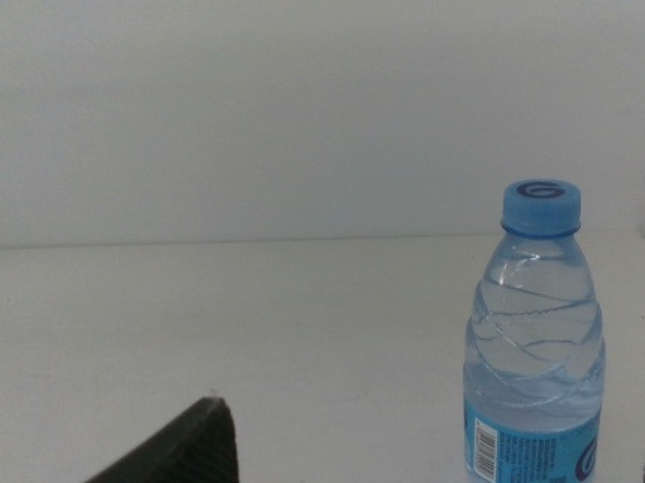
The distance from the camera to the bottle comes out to 28.0 centimeters.
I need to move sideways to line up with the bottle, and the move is 4.6 centimeters to the right.
